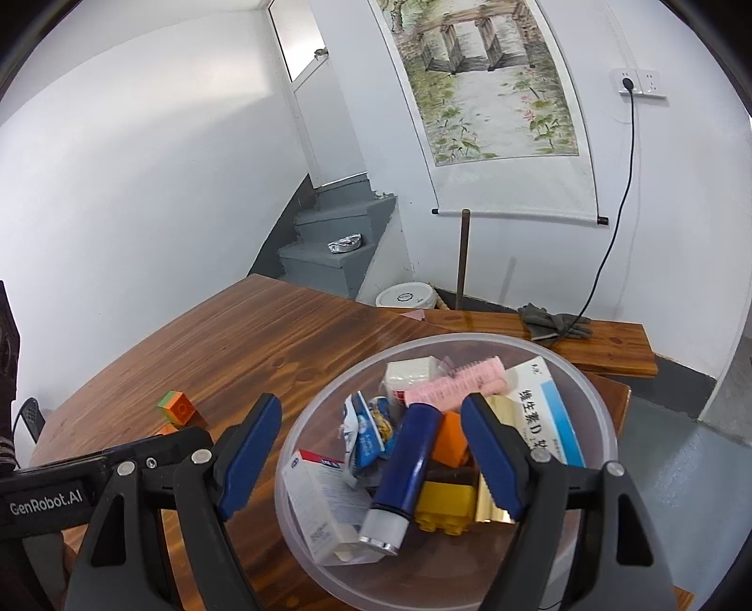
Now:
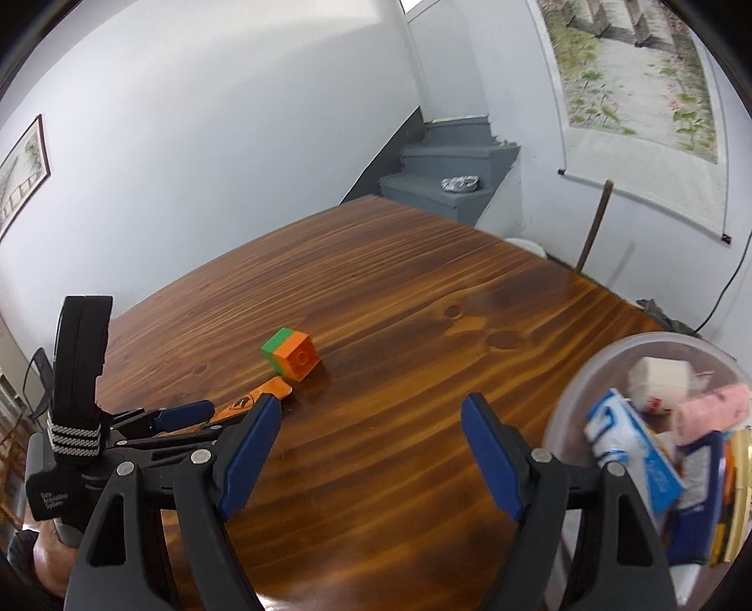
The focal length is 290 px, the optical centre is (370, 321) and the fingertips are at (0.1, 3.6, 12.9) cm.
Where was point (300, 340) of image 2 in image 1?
[178, 396]
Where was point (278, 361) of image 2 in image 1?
[167, 413]
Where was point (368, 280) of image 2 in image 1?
[233, 350]
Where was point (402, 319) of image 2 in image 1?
[247, 374]
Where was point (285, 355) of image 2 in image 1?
[169, 407]
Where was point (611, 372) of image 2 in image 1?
[363, 380]
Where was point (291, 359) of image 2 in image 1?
[174, 410]
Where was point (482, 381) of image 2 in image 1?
[284, 406]
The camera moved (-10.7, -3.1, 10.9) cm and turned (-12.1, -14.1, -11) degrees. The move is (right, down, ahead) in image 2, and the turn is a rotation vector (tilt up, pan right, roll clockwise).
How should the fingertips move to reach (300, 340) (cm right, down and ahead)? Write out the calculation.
Same point in image 1: (178, 396)
Lens distortion: too large to triangulate
Estimated depth ≈ 24.1 cm
Right of the camera ≈ -6.0 cm
Down from the camera ≈ 1.7 cm
Offset = (right, down, depth) − fingertips = (-6.0, 1.7, 24.1) − (0.1, 3.6, 12.9) = (-6.1, -1.9, 11.2) cm
Would closing now pinch that exact spot? no
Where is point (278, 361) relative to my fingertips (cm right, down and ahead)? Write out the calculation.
Same point in image 1: (167, 413)
Lens distortion: too large to triangulate
Estimated depth ≈ 24.5 cm
Right of the camera ≈ -8.1 cm
Down from the camera ≈ 3.6 cm
Offset = (right, down, depth) − fingertips = (-8.1, 3.6, 24.5) − (0.1, 3.6, 12.9) = (-8.2, 0.0, 11.6) cm
Would closing now pinch that exact spot? no
